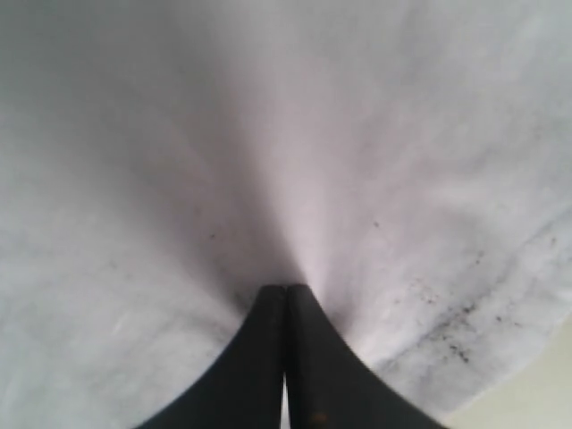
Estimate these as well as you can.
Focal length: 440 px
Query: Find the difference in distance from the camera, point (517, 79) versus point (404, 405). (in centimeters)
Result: 5.0 cm
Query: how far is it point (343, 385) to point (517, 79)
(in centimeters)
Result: 9.2 cm
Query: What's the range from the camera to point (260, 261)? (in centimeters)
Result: 11.9 cm
